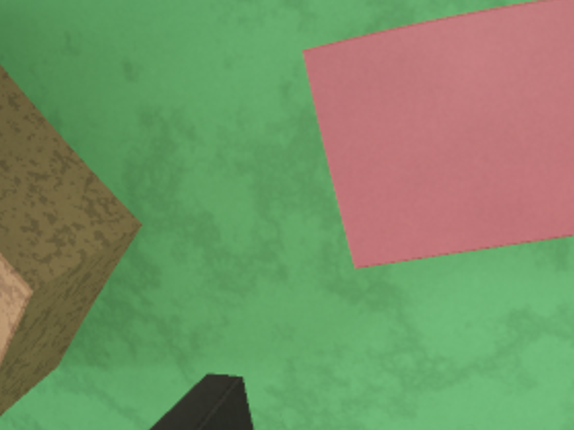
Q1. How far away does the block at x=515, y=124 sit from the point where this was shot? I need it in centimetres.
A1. Maybe 13 centimetres.

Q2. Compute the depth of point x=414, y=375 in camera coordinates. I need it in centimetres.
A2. I'd say 18 centimetres.

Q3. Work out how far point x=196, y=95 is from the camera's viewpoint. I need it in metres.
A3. I'd say 0.18 metres.

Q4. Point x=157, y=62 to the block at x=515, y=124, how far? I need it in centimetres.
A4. That's roughly 11 centimetres.

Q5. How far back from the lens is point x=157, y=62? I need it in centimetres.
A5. Point x=157, y=62 sits about 18 centimetres away.

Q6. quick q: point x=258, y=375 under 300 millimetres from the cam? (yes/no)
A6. yes

